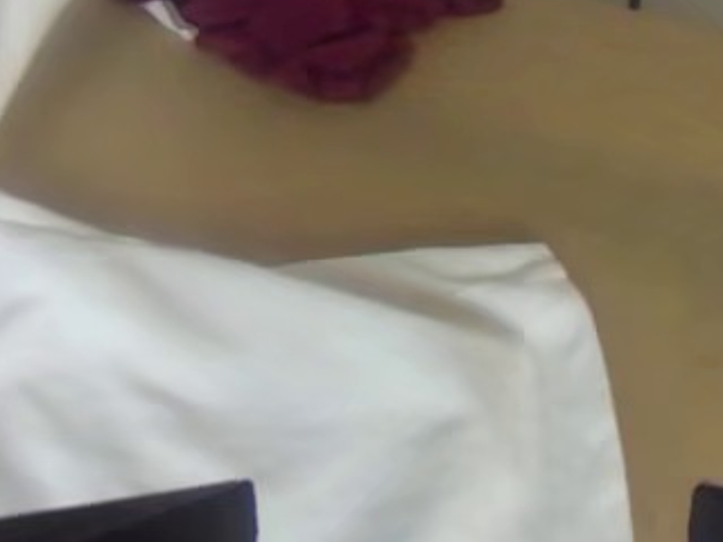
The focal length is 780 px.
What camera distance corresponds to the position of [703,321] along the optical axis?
0.314m

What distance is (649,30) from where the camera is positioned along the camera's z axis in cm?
51.3

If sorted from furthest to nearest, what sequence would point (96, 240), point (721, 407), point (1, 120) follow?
point (1, 120), point (96, 240), point (721, 407)

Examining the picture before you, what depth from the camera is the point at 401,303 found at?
31.5 cm

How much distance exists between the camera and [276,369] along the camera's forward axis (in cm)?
29.7

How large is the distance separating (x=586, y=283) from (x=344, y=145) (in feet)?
0.496

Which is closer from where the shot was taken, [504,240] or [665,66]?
[504,240]

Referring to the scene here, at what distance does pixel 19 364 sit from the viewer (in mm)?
307

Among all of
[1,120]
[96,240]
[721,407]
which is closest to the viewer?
[721,407]

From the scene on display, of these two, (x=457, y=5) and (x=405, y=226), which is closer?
(x=405, y=226)

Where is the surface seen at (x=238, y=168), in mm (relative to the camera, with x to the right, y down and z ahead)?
(-64, -53, 399)

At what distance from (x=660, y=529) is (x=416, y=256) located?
0.491ft

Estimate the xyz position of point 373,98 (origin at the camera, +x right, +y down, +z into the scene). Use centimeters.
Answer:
(0.6, -10.0, 44.4)

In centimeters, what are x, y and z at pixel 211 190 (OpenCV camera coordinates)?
(-7.6, -4.0, 38.7)

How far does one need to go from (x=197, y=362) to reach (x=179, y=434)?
3.1cm

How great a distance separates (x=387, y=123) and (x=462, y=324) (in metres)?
0.161

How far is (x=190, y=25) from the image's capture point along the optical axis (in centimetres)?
49.6

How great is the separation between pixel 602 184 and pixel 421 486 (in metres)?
0.198

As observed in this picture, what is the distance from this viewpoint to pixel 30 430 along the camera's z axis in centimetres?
28.5

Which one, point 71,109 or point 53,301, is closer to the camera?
point 53,301

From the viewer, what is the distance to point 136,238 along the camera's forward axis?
0.336 m

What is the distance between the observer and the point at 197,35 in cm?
48.6

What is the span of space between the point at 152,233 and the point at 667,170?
0.267m
